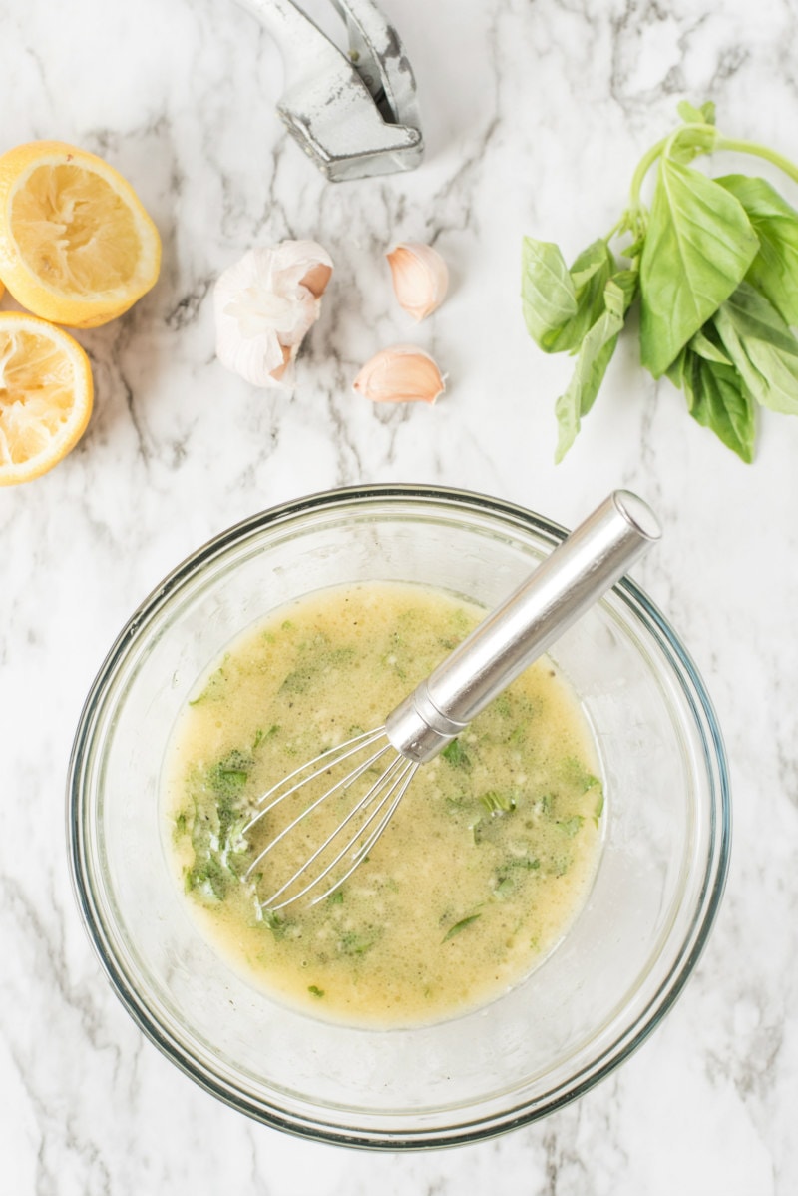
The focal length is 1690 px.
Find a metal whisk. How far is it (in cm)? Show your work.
Location: (454, 695)
Edge pixels: (264, 906), (644, 505)
Span in pixels = sqrt((644 - 264)**2 + (906 - 505)**2) = 552 px
True span ~ 18.0 cm
Depth = focal length * true span / span in pixels = 1690 * 18.0 / 552 = 55.1 cm
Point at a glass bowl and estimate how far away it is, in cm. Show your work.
Location: (484, 1040)
Edge pixels: (102, 668), (675, 992)
Span in pixels = sqrt((675 - 102)**2 + (992 - 668)**2) = 658 px
True span ~ 24.9 cm
Depth = focal length * true span / span in pixels = 1690 * 24.9 / 658 = 64.0 cm
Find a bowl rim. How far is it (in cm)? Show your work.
Location: (472, 1124)
Edge pixels: (176, 569), (605, 1076)
Span in pixels = sqrt((605 - 176)**2 + (1076 - 569)**2) = 664 px
True span ~ 24.0 cm
Depth = focal length * true span / span in pixels = 1690 * 24.0 / 664 = 61.1 cm
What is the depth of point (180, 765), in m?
0.660
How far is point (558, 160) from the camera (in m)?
0.674
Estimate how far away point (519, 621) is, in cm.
53.1
